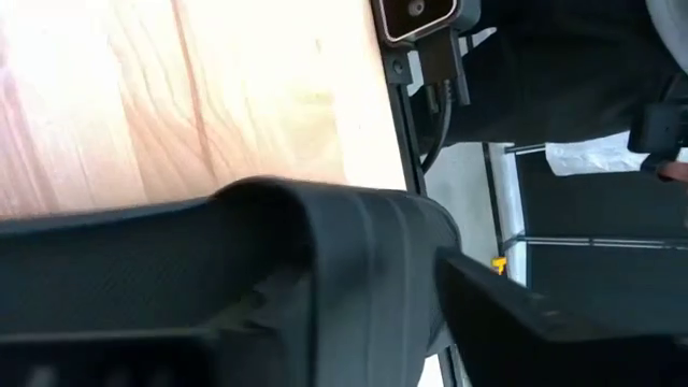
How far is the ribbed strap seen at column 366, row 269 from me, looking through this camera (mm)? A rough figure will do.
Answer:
~121mm
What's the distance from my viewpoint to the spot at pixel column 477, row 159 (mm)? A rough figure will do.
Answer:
~1883mm
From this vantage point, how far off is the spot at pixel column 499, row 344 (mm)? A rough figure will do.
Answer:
~71mm
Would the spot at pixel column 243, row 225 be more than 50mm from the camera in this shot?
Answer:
Yes
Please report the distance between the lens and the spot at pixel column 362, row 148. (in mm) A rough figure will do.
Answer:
~186mm
